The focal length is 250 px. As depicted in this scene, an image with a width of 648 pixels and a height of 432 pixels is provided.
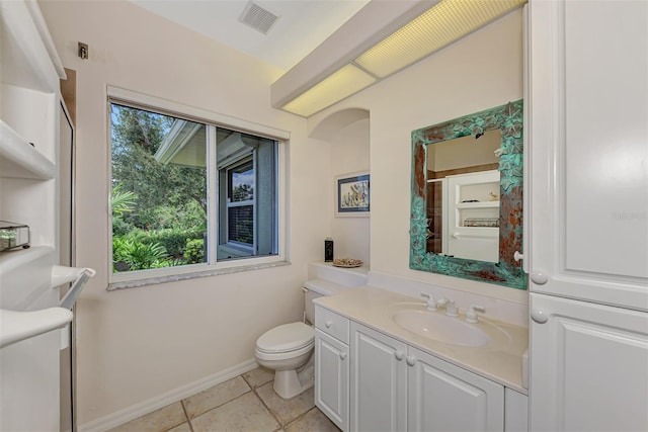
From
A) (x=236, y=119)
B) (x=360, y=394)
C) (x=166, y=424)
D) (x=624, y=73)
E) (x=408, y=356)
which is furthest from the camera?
(x=236, y=119)

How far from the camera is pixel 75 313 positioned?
1509mm

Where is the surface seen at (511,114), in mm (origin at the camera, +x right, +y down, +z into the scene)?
(991, -534, 1326)

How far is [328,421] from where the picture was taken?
1.64 metres

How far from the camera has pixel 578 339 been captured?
0.72 meters

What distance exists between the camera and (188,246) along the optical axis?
6.65 ft

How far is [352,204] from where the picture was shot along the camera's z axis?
2529 mm

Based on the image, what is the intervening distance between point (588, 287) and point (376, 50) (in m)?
1.58

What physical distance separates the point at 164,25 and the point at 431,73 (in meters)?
1.89

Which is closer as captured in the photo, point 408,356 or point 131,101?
point 408,356

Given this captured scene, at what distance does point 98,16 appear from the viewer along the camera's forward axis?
5.14ft

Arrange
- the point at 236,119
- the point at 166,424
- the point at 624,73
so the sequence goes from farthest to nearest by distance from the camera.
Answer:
the point at 236,119 → the point at 166,424 → the point at 624,73

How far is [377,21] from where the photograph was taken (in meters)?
1.42

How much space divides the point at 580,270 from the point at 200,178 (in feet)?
7.41

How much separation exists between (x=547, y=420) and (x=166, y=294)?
209cm

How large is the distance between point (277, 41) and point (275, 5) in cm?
37

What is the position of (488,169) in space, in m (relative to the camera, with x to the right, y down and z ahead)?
(0.94, -0.27, 1.44)

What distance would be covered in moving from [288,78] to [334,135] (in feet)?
2.55

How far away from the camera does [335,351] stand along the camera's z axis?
4.95ft

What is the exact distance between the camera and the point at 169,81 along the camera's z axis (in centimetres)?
182

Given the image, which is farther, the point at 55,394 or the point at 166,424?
the point at 166,424

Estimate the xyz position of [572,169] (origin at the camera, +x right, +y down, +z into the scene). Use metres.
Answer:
(0.72, -0.14, 0.73)

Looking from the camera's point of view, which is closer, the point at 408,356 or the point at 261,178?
the point at 408,356
